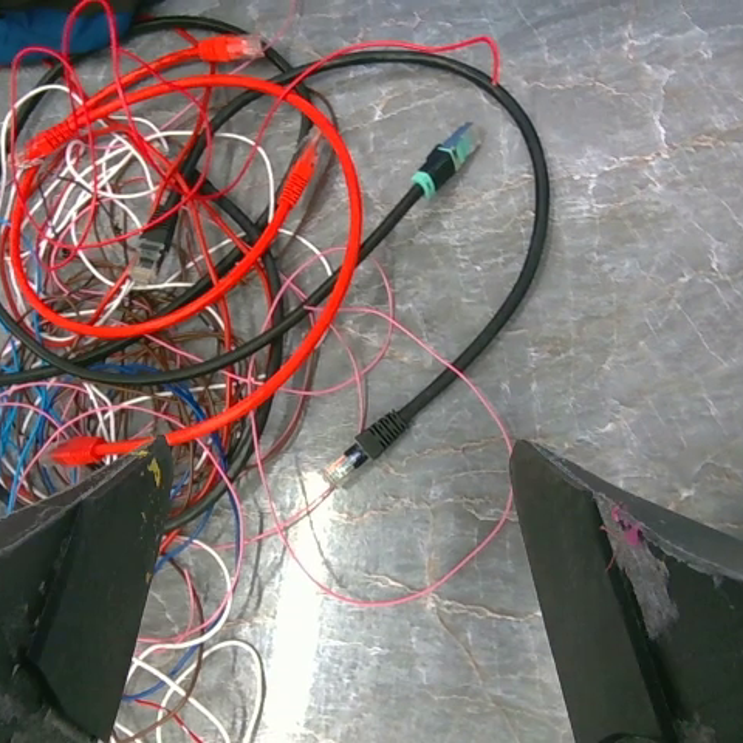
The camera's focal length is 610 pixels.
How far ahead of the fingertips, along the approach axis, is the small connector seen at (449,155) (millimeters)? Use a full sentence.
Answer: Depth-wise, along the approach, the small connector seen at (449,155) lies in front of the fingers by 181 millimeters.
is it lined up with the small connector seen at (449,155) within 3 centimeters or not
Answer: No.
